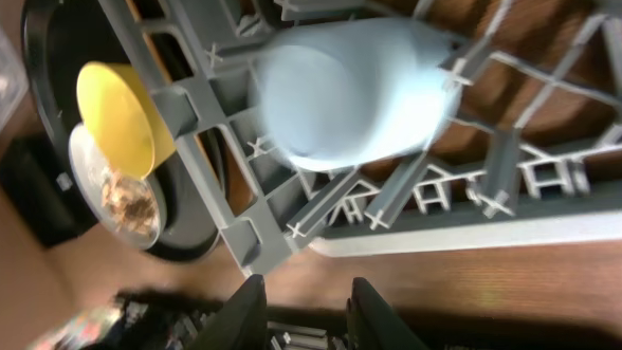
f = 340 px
**Question:** lateral delta fingertips to the grey plastic lattice rack @ (536,224)
(A) right by 131 millimetres
(B) left by 131 millimetres
**Answer:** A

**Question:** How far must you still advance to be level with the grey plastic lattice rack @ (536,224)?
(A) 91 millimetres
(B) 140 millimetres
**Answer:** A

